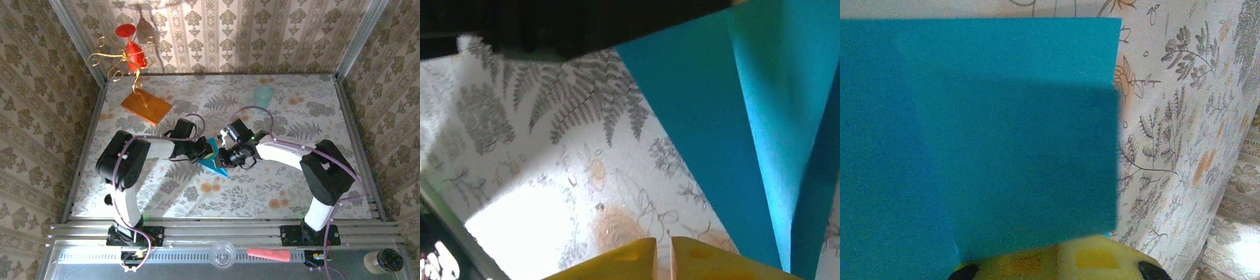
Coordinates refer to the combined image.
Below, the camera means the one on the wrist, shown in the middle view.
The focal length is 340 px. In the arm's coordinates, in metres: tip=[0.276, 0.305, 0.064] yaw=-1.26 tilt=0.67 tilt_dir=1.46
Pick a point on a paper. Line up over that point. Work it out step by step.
Paper: at (770, 89)
Going straight down, the gripper lands at: (739, 194)
Offset right in the image ≈ 0.013 m
Offset up in the image ≈ 0.042 m
Image right, in the arm's axes = (cos(yaw), sin(yaw)) = (cos(-1.26), sin(-1.26)) = (0.306, -0.952)
Image up, in the arm's axes = (-sin(yaw), cos(yaw)) = (0.952, 0.306)
Move = offset right · image right + offset up · image up = 0.013 · (0.306, -0.952) + 0.042 · (0.952, 0.306) = (0.044, 0.000) m
Goal = tip + move = (0.276, 0.305) + (0.044, 0.000) = (0.320, 0.305) m
Length of the move = √(0.044² + 0.000²) = 0.044 m
Lined up before moving (within 0.02 m)? 0.044 ≥ 0.02, so no
